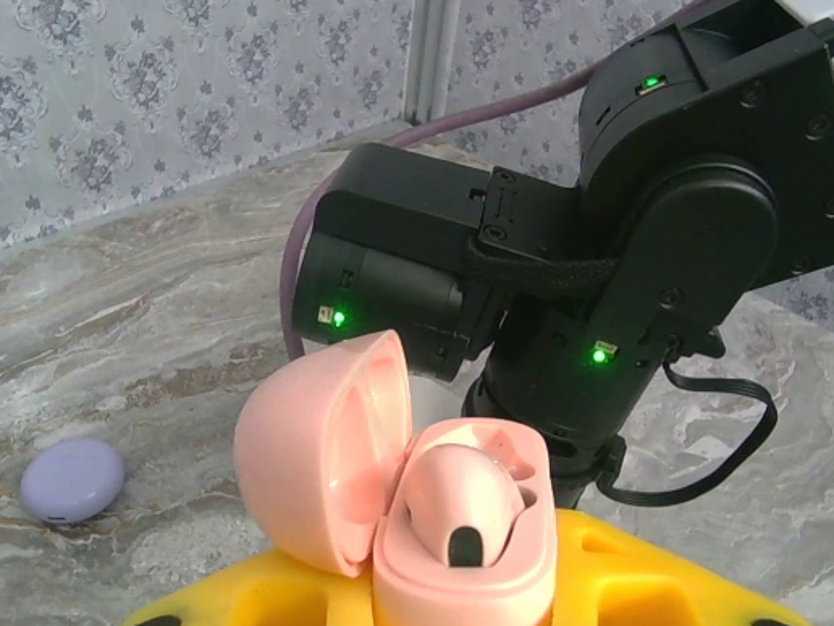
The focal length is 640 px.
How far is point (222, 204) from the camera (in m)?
0.600
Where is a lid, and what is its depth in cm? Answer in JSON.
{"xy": [322, 434], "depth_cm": 6.7}
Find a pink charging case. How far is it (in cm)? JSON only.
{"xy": [336, 479], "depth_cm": 7.0}
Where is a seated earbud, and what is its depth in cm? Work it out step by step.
Location: (463, 499)
Opposite edges: (417, 460), (504, 547)
Size in the image = sqrt((504 - 417)**2 + (547 - 460)**2) = 123 px
Actual size ~ 1.4 cm
Depth = focal length * actual size / size in the image = 640 * 1.4 / 123 = 7.3 cm
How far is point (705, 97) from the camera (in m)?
0.145
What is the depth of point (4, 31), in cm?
45.7
